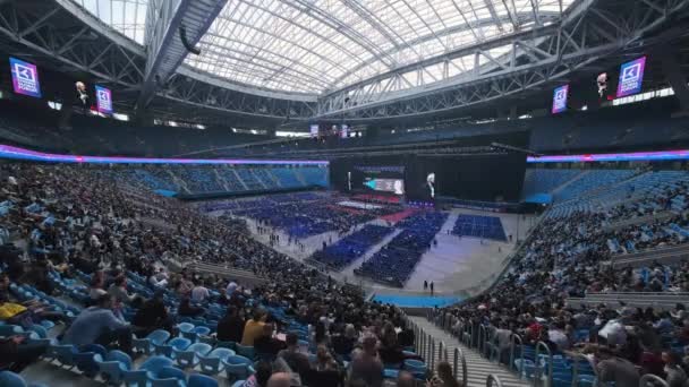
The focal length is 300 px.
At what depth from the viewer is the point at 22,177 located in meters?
17.3

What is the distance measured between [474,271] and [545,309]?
1163 centimetres

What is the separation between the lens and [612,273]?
11.6m

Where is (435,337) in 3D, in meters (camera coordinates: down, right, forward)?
(4.19, 2.65, 8.77)

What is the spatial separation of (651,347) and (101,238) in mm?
14422

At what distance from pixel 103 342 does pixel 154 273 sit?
5634 millimetres

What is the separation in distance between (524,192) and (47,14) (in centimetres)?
4679

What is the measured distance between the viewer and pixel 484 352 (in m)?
6.98

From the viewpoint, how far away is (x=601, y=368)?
3.42 m

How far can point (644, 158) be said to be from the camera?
87.3ft

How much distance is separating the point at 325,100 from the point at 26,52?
2918 centimetres

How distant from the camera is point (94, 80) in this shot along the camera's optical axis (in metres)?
27.9

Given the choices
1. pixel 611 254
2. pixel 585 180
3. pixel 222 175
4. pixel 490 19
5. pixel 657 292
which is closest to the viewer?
pixel 657 292

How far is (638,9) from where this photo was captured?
16016 mm

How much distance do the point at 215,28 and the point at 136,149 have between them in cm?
2661

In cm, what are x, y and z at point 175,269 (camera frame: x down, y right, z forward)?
(297, -657, 1172)

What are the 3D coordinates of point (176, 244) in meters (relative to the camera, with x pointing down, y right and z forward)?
(2.49, -8.12, 14.58)

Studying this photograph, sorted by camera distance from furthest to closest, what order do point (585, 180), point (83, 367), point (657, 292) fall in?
point (585, 180) → point (657, 292) → point (83, 367)

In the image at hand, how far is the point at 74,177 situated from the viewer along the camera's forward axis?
79.2 ft

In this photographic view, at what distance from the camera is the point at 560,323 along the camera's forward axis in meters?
6.88

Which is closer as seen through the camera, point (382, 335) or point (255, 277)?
point (382, 335)

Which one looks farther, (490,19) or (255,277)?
(490,19)

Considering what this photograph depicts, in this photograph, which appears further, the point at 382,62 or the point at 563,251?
the point at 382,62
